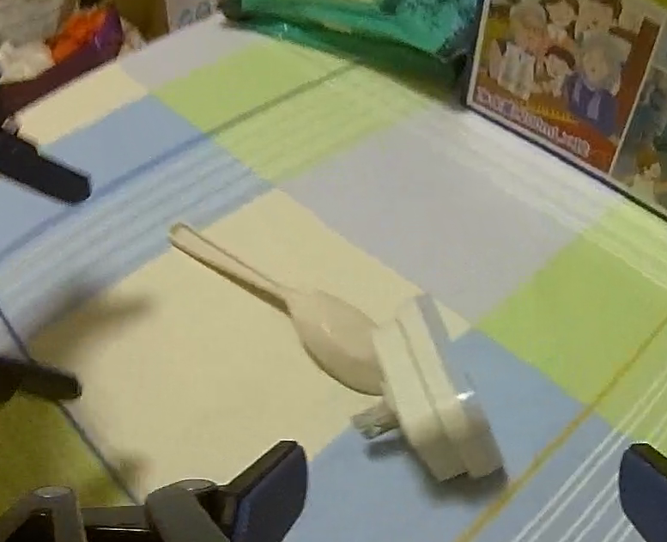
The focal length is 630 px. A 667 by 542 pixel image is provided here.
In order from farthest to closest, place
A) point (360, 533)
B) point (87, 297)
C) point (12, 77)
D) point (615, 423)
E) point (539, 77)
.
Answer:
point (12, 77) → point (539, 77) → point (87, 297) → point (615, 423) → point (360, 533)

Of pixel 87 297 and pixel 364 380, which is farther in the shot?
pixel 87 297

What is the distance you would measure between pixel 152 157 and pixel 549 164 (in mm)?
250

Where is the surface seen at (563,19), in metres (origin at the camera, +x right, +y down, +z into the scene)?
(0.126, -0.147, 0.334)

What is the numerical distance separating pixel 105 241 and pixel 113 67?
0.624 feet

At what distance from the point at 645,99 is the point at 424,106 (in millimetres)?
152

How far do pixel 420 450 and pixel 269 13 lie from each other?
379mm

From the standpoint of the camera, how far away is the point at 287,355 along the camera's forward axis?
29.7cm

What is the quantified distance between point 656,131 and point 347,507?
26.3 cm

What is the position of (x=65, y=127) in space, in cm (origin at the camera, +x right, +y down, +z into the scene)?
(-19.1, -10.0, 41.9)

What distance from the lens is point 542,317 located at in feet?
1.005

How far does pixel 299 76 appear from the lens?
450 millimetres

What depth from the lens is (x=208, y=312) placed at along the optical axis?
313mm

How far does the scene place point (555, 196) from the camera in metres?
0.366

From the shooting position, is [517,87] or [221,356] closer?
[221,356]

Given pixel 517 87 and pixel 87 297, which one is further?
pixel 517 87

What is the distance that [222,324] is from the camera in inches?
12.15

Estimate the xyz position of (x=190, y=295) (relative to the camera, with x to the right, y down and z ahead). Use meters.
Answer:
(-0.072, 0.012, 0.319)

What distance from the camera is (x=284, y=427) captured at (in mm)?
272

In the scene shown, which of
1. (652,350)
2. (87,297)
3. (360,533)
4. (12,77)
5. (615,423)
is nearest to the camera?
(360,533)

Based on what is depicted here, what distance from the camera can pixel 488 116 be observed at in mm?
415

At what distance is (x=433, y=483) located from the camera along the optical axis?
0.252 metres

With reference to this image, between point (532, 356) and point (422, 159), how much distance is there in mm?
150
